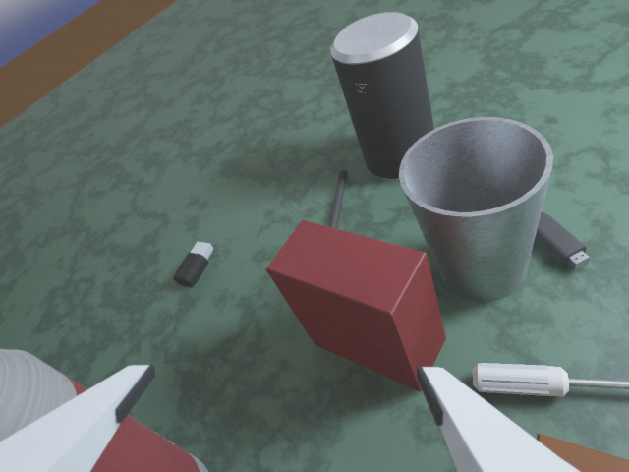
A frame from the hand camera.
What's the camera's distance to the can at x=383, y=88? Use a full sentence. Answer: From the viewpoint of this photo, the can at x=383, y=88 is 13.5 in away.
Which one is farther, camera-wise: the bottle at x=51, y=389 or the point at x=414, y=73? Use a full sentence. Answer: Of the bottle at x=51, y=389 and the point at x=414, y=73, the camera is farther from the point at x=414, y=73.
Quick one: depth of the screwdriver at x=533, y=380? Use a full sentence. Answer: The screwdriver at x=533, y=380 lies at roughly 10.0 in from the camera.
